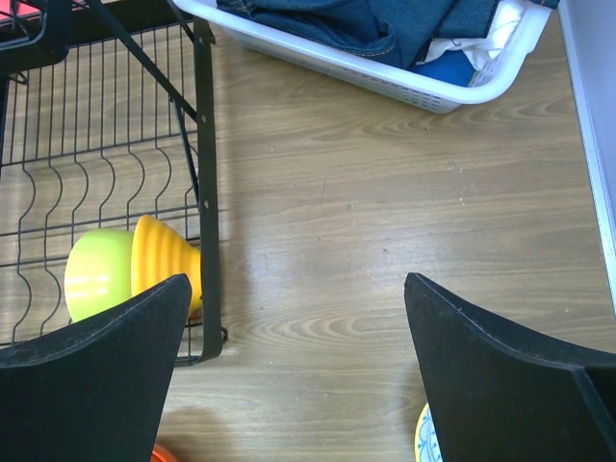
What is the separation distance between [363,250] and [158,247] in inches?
7.99

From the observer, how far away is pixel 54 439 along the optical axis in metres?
0.071

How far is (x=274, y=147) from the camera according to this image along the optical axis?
0.440 meters

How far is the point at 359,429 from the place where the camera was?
37.0cm

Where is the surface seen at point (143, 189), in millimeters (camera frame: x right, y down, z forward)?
(-202, -53, 455)

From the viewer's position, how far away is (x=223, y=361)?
402mm

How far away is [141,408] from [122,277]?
250mm

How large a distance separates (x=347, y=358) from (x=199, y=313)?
163 millimetres

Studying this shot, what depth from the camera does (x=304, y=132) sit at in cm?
43.8

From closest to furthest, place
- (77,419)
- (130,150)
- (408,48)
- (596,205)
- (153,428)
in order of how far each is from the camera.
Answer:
1. (77,419)
2. (153,428)
3. (408,48)
4. (596,205)
5. (130,150)

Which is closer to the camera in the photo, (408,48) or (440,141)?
(408,48)

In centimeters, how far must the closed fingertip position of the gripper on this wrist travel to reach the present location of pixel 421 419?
23.2

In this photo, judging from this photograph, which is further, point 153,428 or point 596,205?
point 596,205

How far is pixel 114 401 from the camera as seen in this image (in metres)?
0.092

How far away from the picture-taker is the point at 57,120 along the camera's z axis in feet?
1.617

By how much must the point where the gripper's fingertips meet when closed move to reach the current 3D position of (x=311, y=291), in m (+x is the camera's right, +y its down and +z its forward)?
(0.007, 0.042, 0.254)

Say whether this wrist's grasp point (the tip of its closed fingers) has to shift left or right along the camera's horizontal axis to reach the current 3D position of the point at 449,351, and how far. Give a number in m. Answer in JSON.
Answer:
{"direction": "right", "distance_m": 0.044}

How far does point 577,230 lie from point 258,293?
1.094 feet

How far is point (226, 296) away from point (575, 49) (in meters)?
0.470

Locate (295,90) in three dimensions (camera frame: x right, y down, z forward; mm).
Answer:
(-19, -170, 450)

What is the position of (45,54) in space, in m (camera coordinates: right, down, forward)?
(-0.148, -0.099, 0.208)

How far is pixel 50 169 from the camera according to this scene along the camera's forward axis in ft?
1.576

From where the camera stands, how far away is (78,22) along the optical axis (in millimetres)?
473

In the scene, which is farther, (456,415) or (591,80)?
(591,80)

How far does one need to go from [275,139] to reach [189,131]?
10.0cm

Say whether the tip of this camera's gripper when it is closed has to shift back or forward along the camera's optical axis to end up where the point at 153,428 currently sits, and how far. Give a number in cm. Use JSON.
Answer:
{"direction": "back", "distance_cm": 3.4}

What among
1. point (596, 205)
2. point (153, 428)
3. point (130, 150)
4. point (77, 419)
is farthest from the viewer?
point (130, 150)
